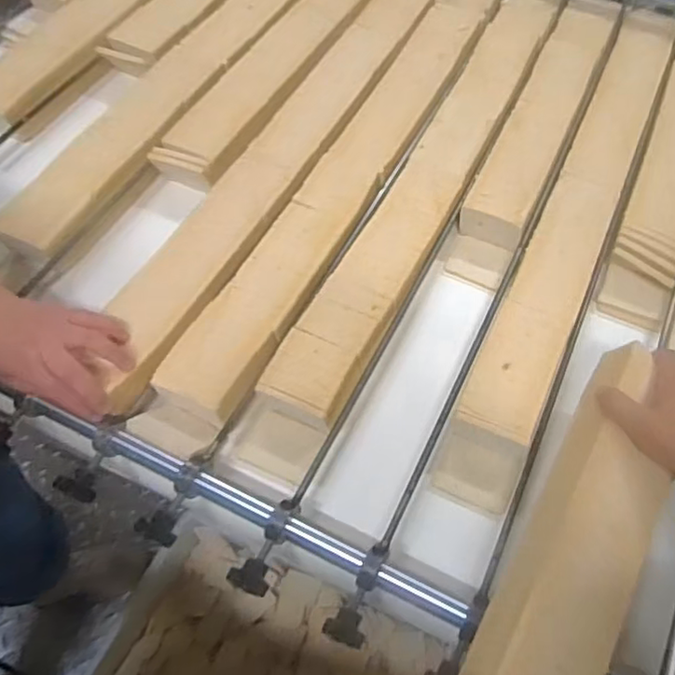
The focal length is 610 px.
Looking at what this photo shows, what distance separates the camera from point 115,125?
0.808 meters

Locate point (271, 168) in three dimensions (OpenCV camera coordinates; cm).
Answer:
(-7.2, -20.2, 74.7)

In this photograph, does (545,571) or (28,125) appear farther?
(28,125)

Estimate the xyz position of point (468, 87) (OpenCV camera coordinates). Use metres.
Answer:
(0.175, -0.330, 0.775)

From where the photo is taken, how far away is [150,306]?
26.38 inches

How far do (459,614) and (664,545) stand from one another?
0.691 ft

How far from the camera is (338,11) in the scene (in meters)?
0.884

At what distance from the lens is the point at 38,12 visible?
1.005 meters

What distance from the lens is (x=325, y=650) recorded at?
49.73 inches

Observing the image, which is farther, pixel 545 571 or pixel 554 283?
pixel 554 283

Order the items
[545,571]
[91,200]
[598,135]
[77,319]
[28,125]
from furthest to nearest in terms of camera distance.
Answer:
[28,125] > [91,200] > [598,135] > [77,319] > [545,571]

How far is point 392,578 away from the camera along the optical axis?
0.521 m

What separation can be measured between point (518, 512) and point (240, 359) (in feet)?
1.004

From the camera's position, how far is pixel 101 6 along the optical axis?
0.937 m

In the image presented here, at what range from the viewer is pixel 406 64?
80.1 cm

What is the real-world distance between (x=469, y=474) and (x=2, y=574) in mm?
933

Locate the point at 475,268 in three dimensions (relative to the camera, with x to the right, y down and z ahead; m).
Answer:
(0.166, -0.081, 0.697)

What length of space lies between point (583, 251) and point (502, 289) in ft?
0.325

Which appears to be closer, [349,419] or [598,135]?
[349,419]

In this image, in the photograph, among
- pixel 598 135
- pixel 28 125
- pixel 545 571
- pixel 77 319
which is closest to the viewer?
pixel 545 571

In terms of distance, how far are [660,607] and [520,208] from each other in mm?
435

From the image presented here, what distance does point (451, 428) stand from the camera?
59.5cm

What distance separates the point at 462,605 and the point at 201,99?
2.217ft
